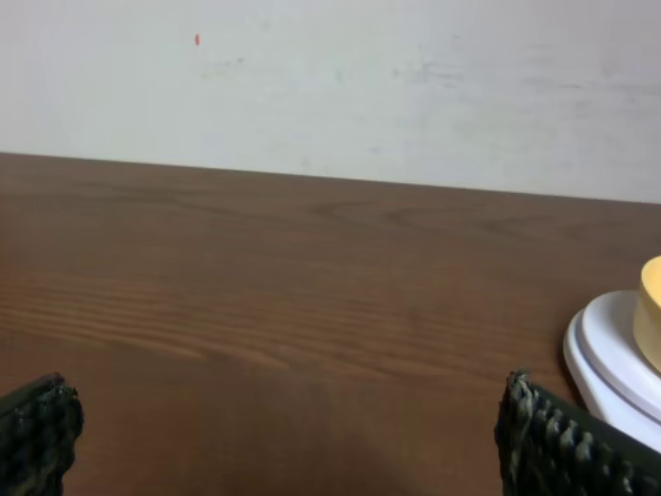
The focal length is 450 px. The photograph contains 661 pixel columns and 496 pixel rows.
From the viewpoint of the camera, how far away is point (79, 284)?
0.377m

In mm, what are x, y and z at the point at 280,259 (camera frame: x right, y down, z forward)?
(-50, 11, 435)

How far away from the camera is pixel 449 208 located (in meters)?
0.555

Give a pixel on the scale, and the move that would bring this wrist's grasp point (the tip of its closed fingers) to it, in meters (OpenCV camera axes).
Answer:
[647, 372], offset (0.205, 0.044, 0.198)

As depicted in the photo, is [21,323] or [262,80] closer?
[21,323]

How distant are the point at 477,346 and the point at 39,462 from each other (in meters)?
0.323

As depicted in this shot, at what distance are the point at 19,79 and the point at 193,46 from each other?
253 millimetres

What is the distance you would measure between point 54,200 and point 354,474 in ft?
1.513

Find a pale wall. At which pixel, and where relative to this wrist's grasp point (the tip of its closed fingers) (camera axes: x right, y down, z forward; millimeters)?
(331,84), offset (9, -237, 464)

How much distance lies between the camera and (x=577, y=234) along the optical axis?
0.522 m

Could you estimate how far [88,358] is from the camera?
309mm

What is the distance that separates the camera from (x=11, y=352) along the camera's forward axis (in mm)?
307

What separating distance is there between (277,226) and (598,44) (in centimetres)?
41.8

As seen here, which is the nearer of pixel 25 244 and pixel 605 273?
pixel 25 244

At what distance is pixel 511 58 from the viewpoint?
53.8 centimetres

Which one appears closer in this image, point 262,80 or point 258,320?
point 258,320

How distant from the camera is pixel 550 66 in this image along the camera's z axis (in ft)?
1.779

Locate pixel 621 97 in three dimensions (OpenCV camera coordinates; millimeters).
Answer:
(345, -180, 558)

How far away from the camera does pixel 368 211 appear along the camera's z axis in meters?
0.533
